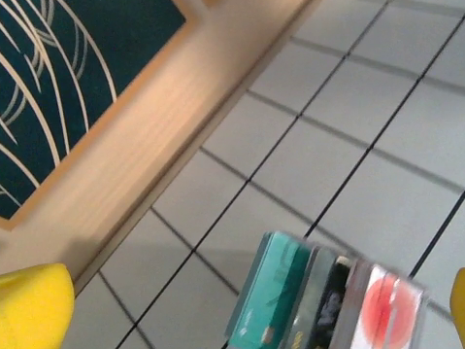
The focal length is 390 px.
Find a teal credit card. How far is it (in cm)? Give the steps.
Position in the image: (258, 322)
Edges: (243, 284), (294, 303)
Size in pixels = √((294 - 243)² + (303 - 284)²) = 54 px
True size ≈ 4.2 cm
Distance from the camera = focal length · true size / size in pixels = 390 · 4.2 / 54 = 30.3 cm
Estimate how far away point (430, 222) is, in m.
0.339
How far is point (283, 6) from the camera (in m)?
0.564
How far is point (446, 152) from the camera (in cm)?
36.5
